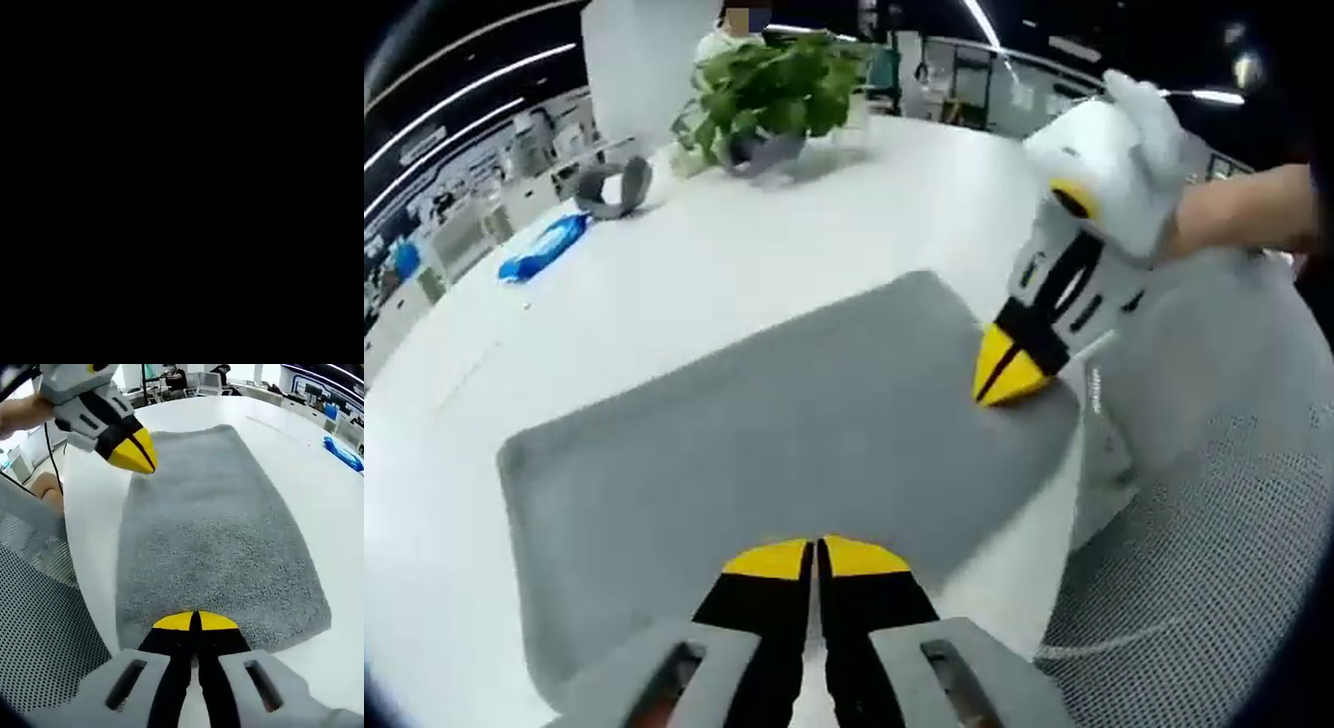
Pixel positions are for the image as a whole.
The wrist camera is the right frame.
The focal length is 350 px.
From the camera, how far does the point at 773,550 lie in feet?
0.298

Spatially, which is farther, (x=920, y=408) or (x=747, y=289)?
(x=747, y=289)

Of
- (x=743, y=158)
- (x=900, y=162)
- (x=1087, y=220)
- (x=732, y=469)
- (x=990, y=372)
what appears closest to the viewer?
(x=1087, y=220)

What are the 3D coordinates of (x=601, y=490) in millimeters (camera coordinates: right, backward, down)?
(-149, -158, 75)

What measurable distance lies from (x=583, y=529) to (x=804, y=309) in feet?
0.758

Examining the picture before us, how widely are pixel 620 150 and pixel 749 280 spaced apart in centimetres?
318.3

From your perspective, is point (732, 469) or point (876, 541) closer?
point (876, 541)

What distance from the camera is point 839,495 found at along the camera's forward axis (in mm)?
173

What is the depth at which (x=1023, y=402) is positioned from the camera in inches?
8.77

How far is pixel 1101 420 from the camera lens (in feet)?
0.701

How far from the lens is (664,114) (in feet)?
6.693

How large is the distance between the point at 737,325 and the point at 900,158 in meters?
0.664

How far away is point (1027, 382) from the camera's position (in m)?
0.183

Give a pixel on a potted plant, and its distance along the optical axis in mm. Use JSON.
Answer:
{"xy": [771, 86], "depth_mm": 447}

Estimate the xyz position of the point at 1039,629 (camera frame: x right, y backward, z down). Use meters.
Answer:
(0.104, -0.120, 0.136)

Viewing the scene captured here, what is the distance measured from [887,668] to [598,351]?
0.304 metres

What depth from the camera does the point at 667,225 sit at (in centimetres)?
41.6

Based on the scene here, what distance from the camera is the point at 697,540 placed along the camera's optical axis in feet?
0.487
